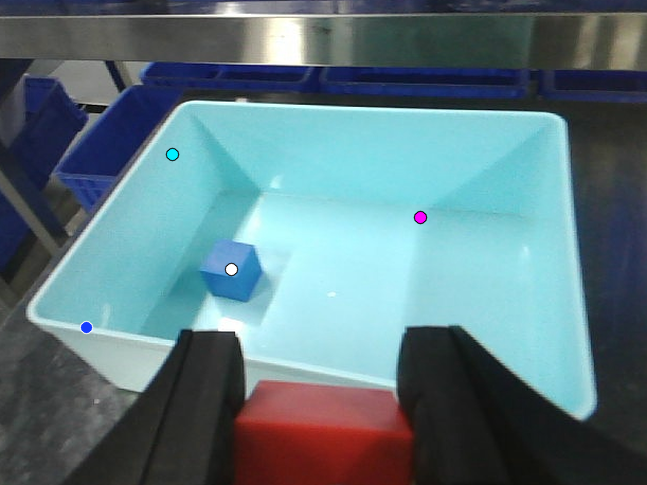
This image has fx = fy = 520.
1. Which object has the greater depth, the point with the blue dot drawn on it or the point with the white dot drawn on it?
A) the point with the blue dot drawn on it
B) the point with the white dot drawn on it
B)
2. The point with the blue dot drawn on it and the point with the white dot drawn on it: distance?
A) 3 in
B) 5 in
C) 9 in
B)
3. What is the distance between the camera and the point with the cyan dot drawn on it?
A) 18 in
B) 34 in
A)
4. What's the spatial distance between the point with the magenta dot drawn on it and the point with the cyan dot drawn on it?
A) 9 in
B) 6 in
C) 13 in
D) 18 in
A)
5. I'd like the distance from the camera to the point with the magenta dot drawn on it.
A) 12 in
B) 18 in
B)
